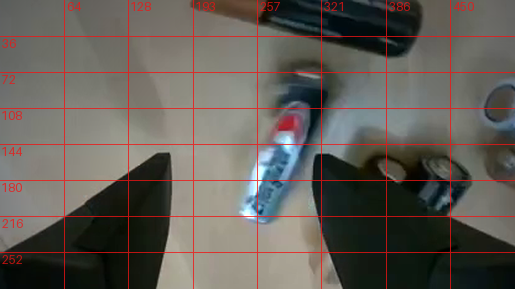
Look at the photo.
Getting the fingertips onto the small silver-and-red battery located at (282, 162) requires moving 1 cm to the right, 0 cm up and 0 cm forward.
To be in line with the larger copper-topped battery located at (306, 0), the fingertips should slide 1 cm to the right.
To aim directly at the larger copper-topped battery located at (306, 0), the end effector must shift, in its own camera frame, up.
